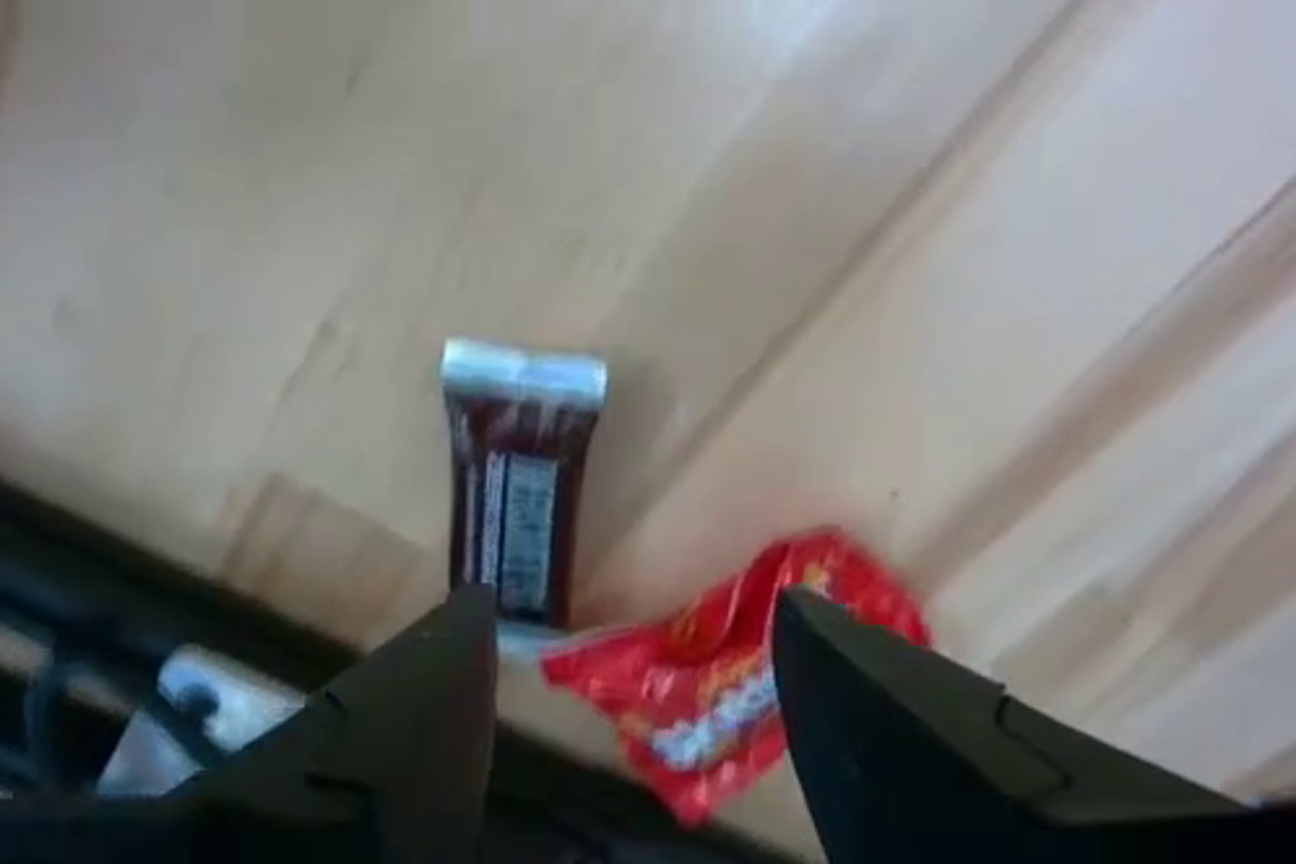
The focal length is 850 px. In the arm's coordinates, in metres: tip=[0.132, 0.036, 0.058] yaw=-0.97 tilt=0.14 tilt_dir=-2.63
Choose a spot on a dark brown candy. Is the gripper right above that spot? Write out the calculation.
Dark brown candy: pixel (521, 487)
Where the gripper would land: (617, 410)
Offset right in the image ≈ -0.019 m
Offset up in the image ≈ -0.011 m
Image right, in the arm's axes = (cos(yaw), sin(yaw)) = (cos(-0.97), sin(-0.97)) = (0.565, -0.825)
Image up, in the arm's axes = (-sin(yaw), cos(yaw)) = (0.825, 0.565)
Move = offset right × image right + offset up × image up = -0.019 × (0.565, -0.825) + (-0.011) × (0.825, 0.565) = (-0.020, 0.009) m
Target = tip + move = (0.132, 0.036) + (-0.020, 0.009) = (0.112, 0.045) m
Length of the move = √((-0.020)² + 0.009²) = 0.022 m
Lined up (within 0.02 m)? 0.022 ≥ 0.02, so no
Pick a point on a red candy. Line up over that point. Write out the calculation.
Red candy: pixel (745, 667)
Where the gripper would land: (617, 410)
Offset right in the image ≈ 0.028 m
Offset up in the image ≈ -0.052 m
Image right, in the arm's axes = (cos(yaw), sin(yaw)) = (cos(-0.97), sin(-0.97)) = (0.565, -0.825)
Image up, in the arm's axes = (-sin(yaw), cos(yaw)) = (0.825, 0.565)
Move = offset right × image right + offset up × image up = 0.028 × (0.565, -0.825) + (-0.052) × (0.825, 0.565) = (-0.027, -0.052) m
Target = tip + move = (0.132, 0.036) + (-0.027, -0.052) = (0.105, -0.016) m
Length of the move = √((-0.027)² + (-0.052)²) = 0.059 m
Already lined up (within 0.02 m)? 0.059 ≥ 0.02, so no
